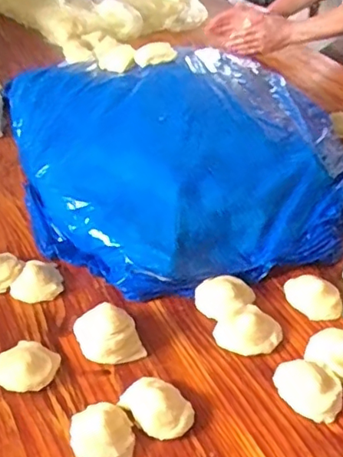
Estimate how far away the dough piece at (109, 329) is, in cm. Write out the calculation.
Endpoints: (100, 303), (124, 363)
True size ≈ 9.1 cm
Size in pixels = sqrt((124 - 100)^2 + (363 - 303)^2) = 65 px
Focal length ≈ 570 px
Depth = focal length * true size / size in pixels = 570 * 9.1 / 65 = 79.8 cm
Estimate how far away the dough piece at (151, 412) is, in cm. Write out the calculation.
Endpoints: (133, 382), (183, 435)
True size ≈ 9.3 cm
Size in pixels = sqrt((183 - 133)^2 + (435 - 382)^2) = 73 px
Depth = focal length * true size / size in pixels = 570 * 9.3 / 73 = 72.6 cm
